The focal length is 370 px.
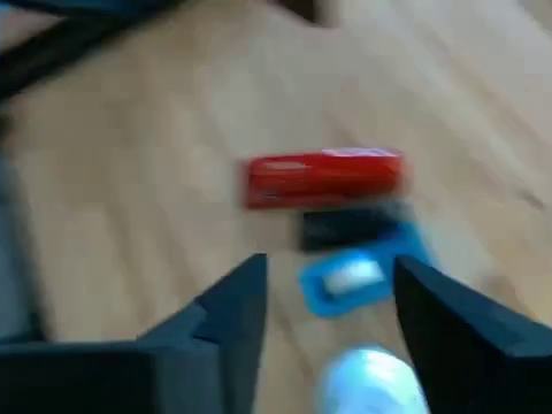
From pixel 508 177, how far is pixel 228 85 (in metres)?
0.36

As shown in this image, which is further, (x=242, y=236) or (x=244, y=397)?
(x=242, y=236)

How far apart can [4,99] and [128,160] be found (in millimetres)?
236

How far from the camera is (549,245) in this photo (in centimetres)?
34.9

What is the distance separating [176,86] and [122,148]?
109 millimetres

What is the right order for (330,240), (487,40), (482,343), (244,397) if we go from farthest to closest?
(487,40) → (330,240) → (244,397) → (482,343)

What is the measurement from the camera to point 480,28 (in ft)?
1.45

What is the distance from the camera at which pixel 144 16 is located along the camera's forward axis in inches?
21.80

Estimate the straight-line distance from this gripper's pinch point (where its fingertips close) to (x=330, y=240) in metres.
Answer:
0.26

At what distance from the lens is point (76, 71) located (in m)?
0.55

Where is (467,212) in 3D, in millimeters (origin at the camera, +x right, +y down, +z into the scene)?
(204, 6, 377)

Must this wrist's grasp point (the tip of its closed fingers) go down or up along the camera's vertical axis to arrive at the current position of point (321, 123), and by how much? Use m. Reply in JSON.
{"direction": "up", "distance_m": 0.120}

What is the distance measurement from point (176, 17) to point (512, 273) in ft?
1.80

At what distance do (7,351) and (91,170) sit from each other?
1.662 ft

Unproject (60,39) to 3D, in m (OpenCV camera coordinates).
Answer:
(-0.309, -0.241, 0.552)

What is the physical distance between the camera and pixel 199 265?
1.388 feet

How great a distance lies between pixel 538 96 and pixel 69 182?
584 millimetres

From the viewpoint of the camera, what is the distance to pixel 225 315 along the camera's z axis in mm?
68

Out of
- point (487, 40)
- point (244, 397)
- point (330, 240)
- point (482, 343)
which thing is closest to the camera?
point (482, 343)

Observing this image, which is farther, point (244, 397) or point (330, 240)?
point (330, 240)

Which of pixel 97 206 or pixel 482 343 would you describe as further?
pixel 97 206

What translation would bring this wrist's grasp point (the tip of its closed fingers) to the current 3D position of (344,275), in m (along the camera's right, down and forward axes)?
(0.044, 0.044, 0.224)

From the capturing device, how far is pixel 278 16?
1.670ft

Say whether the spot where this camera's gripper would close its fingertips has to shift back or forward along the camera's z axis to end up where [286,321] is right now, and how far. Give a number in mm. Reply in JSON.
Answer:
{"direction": "forward", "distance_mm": 275}

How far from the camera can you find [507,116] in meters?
0.40

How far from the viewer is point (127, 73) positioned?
53.3cm

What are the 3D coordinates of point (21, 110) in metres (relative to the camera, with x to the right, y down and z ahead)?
(-0.363, -0.137, 0.552)
